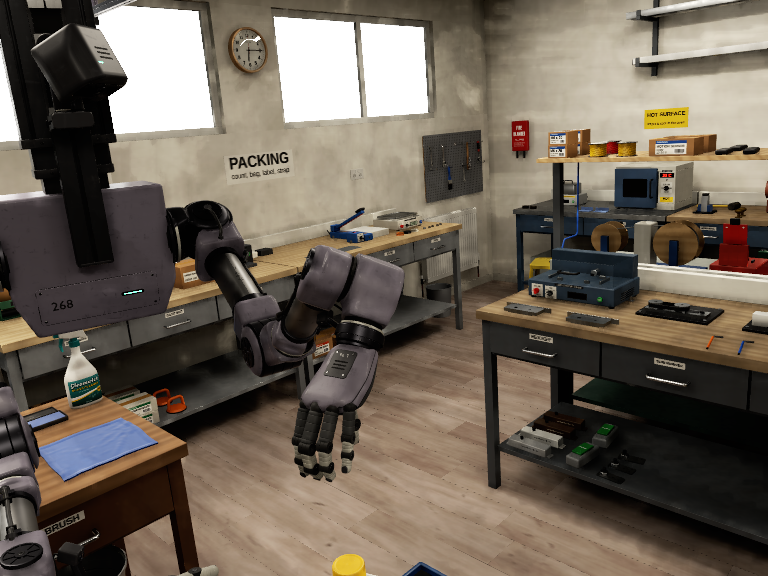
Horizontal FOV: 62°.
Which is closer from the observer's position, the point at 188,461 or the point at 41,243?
the point at 41,243

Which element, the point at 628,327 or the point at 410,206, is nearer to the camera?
the point at 628,327

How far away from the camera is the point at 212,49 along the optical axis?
171.10 inches

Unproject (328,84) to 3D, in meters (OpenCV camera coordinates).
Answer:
(-0.444, -1.627, 5.140)

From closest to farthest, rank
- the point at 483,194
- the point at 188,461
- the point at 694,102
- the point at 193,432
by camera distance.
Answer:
the point at 188,461, the point at 193,432, the point at 694,102, the point at 483,194

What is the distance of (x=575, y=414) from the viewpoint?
10.812 feet

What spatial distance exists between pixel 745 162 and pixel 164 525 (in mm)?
4841

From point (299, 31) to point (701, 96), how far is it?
3223mm

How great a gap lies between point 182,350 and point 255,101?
6.010 feet

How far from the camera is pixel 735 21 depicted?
4.87m

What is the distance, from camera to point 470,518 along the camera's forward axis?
113.47 inches

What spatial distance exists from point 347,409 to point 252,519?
8.161 feet

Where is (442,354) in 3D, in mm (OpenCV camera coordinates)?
(447, 508, 4907)

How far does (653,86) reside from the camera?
538.9 cm

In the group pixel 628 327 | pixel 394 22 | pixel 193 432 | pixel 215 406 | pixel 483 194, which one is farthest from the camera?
pixel 483 194

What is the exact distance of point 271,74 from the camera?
4.66 metres

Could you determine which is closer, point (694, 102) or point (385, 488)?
point (385, 488)

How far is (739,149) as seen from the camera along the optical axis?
264.0cm

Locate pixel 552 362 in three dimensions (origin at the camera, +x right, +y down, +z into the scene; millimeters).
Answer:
(703, 311, 2681)

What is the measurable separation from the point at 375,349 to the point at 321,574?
208.6cm

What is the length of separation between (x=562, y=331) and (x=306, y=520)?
144.8 centimetres

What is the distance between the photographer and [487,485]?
312.8 cm

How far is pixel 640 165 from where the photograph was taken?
5231 millimetres
